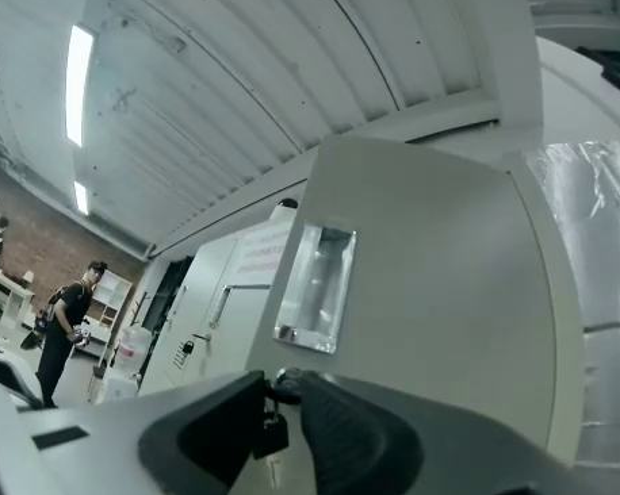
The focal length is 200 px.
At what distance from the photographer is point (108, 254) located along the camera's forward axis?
3.21 metres

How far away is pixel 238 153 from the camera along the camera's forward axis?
1.60 m

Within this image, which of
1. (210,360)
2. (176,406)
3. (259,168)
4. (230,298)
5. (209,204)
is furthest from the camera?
(209,204)

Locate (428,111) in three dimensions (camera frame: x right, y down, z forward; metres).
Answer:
(0.651, -0.741, 0.955)

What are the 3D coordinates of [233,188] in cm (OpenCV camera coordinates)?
(-77.2, -62.1, 198.6)

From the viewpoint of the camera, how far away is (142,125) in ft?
4.47

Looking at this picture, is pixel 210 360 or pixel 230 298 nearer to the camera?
pixel 210 360

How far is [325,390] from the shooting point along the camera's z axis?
8.0 centimetres

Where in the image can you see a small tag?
(270, 436)

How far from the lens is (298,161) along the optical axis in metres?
1.51

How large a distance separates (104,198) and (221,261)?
3.89 m

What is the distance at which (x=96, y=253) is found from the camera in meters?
2.98

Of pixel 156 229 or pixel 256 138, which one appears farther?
pixel 156 229

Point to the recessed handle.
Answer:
(316,286)

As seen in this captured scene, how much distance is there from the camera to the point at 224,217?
202.2 centimetres

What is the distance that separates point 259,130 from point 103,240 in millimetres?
4497

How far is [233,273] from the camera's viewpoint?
0.45m

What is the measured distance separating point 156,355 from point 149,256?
4669 mm

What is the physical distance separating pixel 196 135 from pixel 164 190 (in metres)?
1.12
